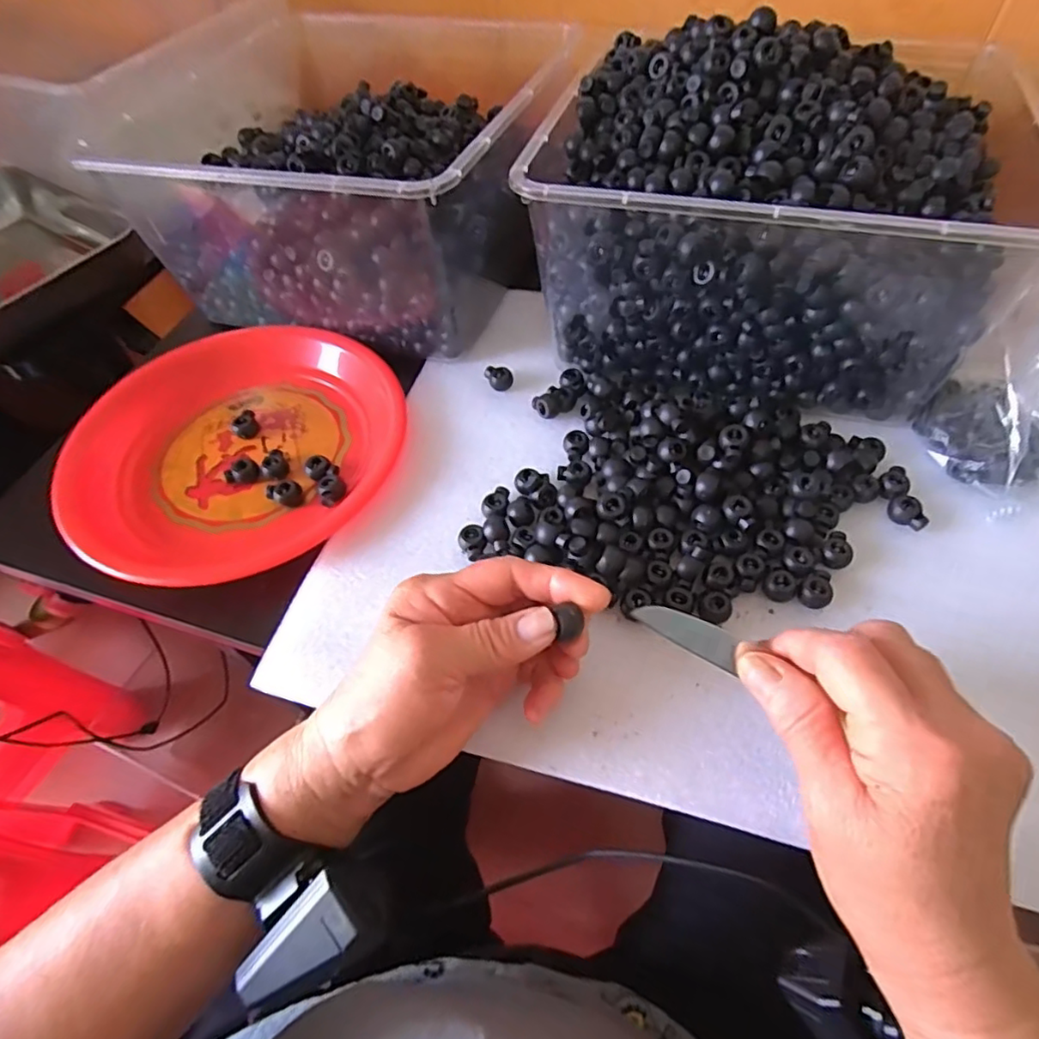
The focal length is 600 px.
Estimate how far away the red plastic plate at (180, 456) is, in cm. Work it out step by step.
Endpoints: (61, 538), (393, 374)
Actual size ≈ 26.2 cm
Size in the image = √((393 - 61)² + (538 - 374)²) = 370 px
Depth = focal length · actual size / size in the image = 600 · 26.2 / 370 = 42.5 cm
